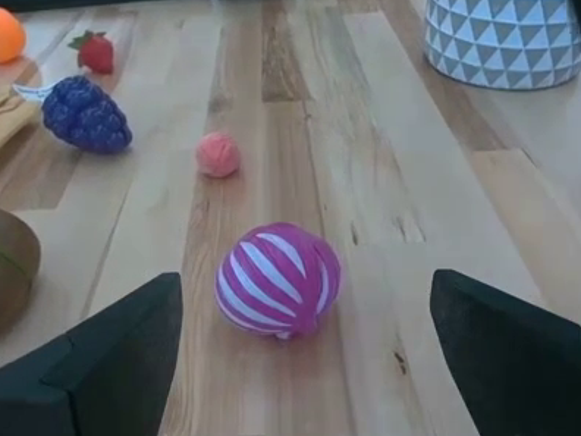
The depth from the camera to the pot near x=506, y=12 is 33.6 centimetres.
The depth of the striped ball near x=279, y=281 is 19.0 centimetres.
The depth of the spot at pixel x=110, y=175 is 31.7 centimetres.
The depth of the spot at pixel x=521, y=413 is 7.8 centimetres.
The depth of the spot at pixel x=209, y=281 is 24.5 centimetres.
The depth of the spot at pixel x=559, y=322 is 8.1 centimetres.
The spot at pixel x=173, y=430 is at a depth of 18.8 centimetres.
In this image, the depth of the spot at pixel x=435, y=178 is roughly 30.0 centimetres.
